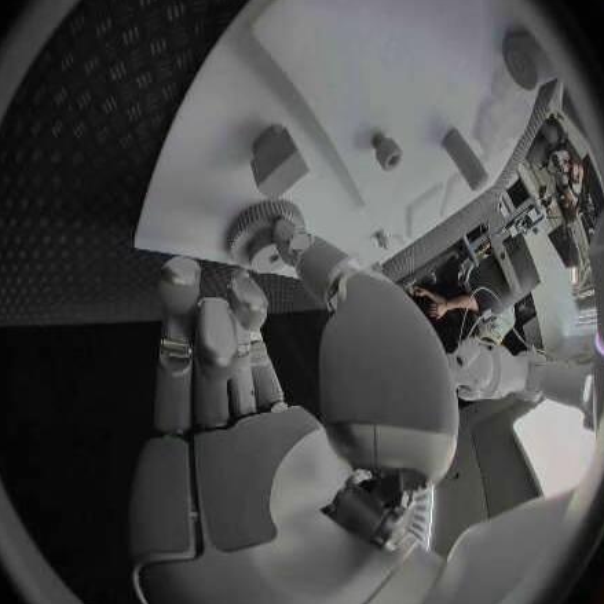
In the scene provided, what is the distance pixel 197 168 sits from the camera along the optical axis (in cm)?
7.4

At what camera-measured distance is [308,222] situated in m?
0.155

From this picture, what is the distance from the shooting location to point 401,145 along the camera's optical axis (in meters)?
0.098

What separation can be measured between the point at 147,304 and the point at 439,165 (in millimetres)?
313

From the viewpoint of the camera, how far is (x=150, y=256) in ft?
0.357

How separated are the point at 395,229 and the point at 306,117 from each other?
8.43 inches

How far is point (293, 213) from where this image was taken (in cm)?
12.2

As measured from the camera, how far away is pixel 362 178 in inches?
4.40

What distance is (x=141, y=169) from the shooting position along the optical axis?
0.203ft

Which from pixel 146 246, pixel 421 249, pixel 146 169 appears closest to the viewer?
pixel 146 169

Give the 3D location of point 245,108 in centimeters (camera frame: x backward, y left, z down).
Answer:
(-6.1, 2.3, -6.7)

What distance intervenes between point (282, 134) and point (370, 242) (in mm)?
209

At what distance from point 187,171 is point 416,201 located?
0.753 feet

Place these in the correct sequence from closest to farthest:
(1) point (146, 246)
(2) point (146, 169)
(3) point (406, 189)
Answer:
(2) point (146, 169) → (1) point (146, 246) → (3) point (406, 189)

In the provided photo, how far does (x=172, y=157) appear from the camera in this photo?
6.3cm

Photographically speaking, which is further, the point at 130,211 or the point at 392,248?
the point at 392,248

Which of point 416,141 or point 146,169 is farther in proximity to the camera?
point 416,141

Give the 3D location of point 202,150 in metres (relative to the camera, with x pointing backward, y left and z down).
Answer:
(-0.068, 0.045, -0.057)

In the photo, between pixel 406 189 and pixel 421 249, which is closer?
pixel 406 189

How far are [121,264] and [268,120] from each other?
5.19 inches

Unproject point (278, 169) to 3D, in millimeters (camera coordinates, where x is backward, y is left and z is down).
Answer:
(-67, 9, -43)

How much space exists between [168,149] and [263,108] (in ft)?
0.148

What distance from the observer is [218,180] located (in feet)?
0.284
